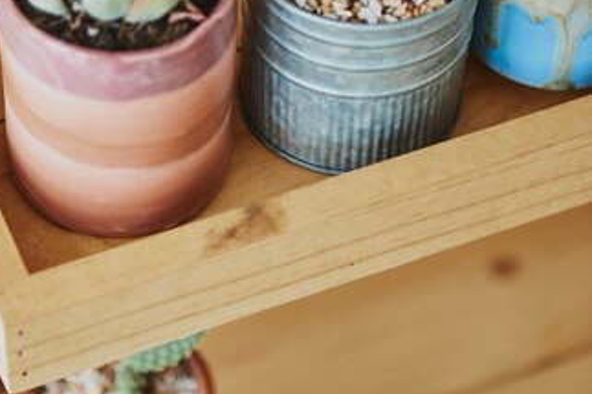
How far is the ribbed metal can from me, looking through this camera? Use mm. Answer: 813 millimetres
